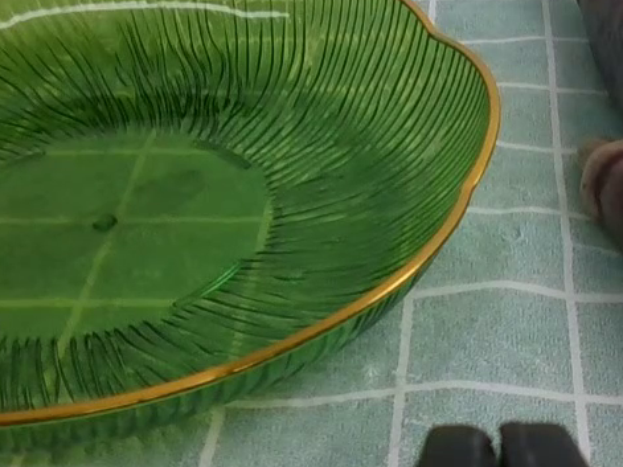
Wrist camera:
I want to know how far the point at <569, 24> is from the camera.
about 0.488 m
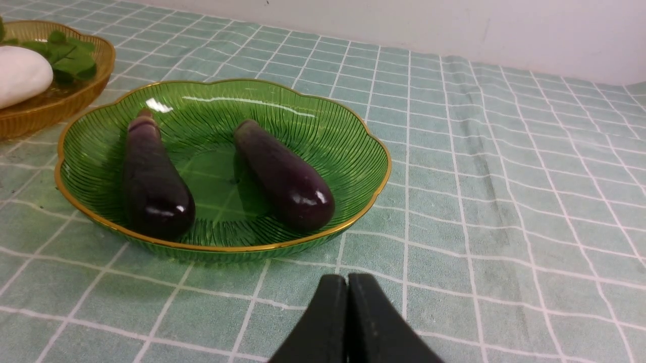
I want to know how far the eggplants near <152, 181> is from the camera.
about 0.310 m
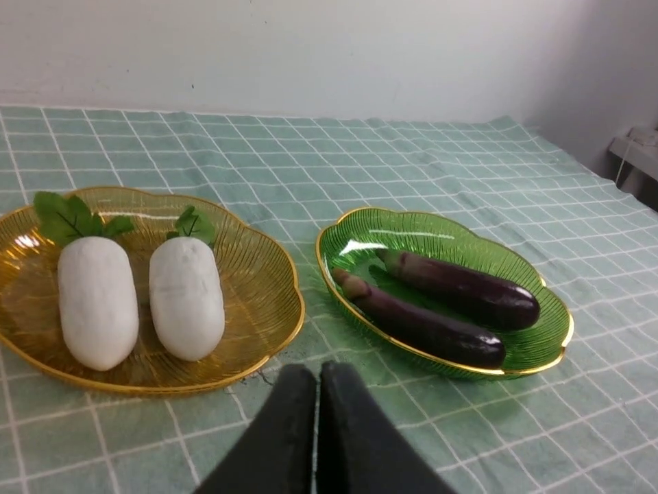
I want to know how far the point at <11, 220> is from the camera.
about 0.492 m
